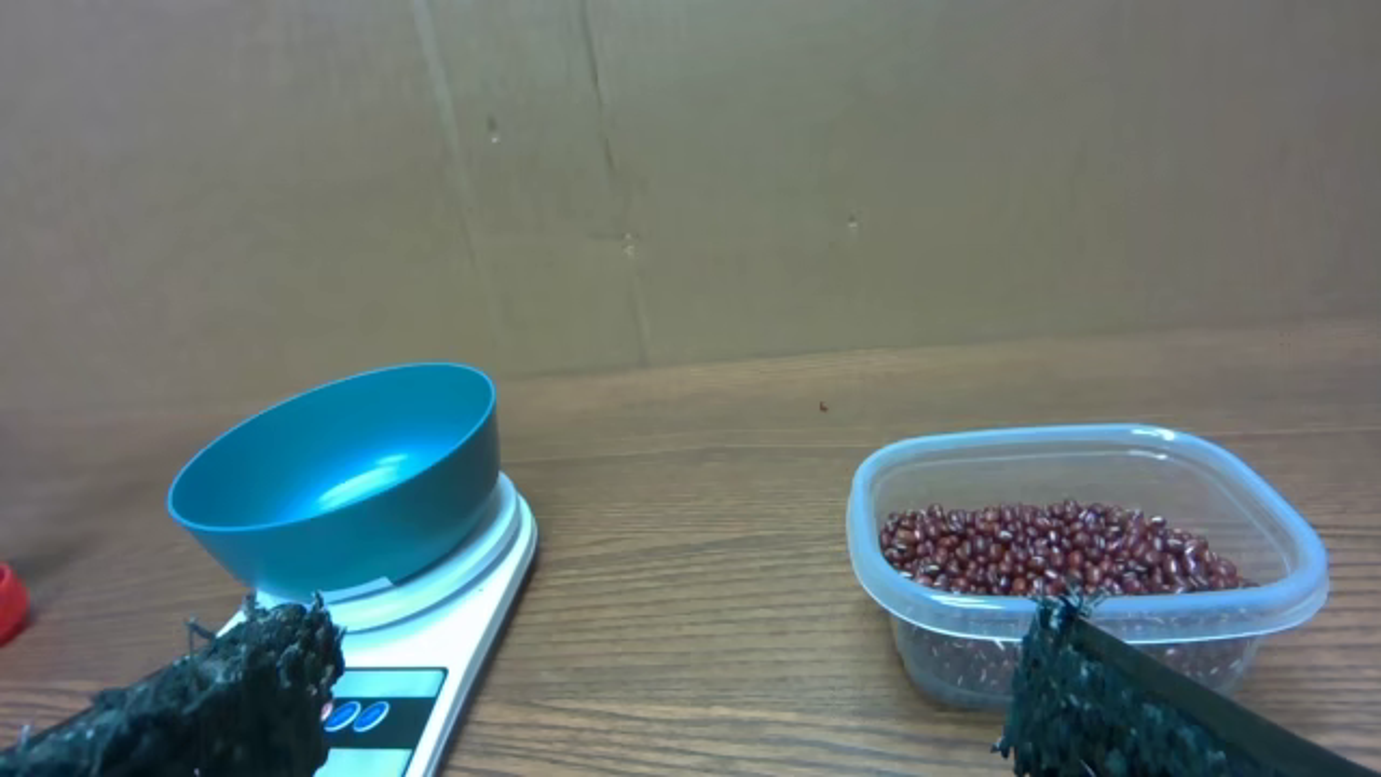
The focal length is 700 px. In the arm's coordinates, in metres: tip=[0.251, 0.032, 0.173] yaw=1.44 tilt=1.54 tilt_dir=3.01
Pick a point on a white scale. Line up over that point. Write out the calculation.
White scale: at (424, 624)
Where the gripper would land: below the picture
Offset right in the picture ~ -0.156 m
Offset up in the picture ~ 0.189 m
Picture right, in the arm's axes = (cos(yaw), sin(yaw)) = (cos(1.44), sin(1.44)) = (0.130, 0.991)
Picture up, in the arm's axes = (-sin(yaw), cos(yaw)) = (-0.991, 0.130)
Move = offset right * picture right + offset up * picture up = -0.156 * (0.130, 0.991) + 0.189 * (-0.991, 0.130) = (-0.208, -0.130) m
Target = tip + move = (0.251, 0.032) + (-0.208, -0.130) = (0.043, -0.098) m
Length of the move = sqrt((-0.208)**2 + (-0.130)**2) = 0.245 m
Lined up to begin with (within 0.02 m)? 0.245 >= 0.02, so no
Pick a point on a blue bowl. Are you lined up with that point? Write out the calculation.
Blue bowl: at (294, 493)
Where the gripper would land: below the picture
Offset right in the picture ~ -0.257 m
Offset up in the picture ~ 0.277 m
Picture right, in the arm's axes = (cos(yaw), sin(yaw)) = (cos(1.44), sin(1.44)) = (0.130, 0.991)
Picture up, in the arm's axes = (-sin(yaw), cos(yaw)) = (-0.991, 0.130)
Move = offset right * picture right + offset up * picture up = -0.257 * (0.130, 0.991) + 0.277 * (-0.991, 0.130) = (-0.308, -0.219) m
Target = tip + move = (0.251, 0.032) + (-0.308, -0.219) = (-0.057, -0.187) m
Length of the move = sqrt((-0.308)**2 + (-0.219)**2) = 0.378 m
Lined up (within 0.02 m)? 0.378 >= 0.02, so no
